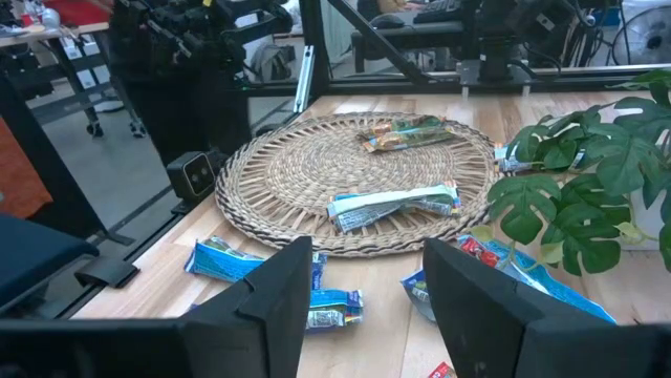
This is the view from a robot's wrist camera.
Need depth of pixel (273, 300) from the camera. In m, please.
About 0.06 metres.
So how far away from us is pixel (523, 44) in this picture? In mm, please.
I'd estimate 628 millimetres.
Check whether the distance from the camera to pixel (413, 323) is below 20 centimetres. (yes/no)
no
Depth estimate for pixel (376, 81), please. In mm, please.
The depth is 757 millimetres.
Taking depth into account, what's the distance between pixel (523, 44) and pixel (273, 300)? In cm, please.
Close to 73 centimetres.
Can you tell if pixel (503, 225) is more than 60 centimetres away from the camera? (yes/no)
no
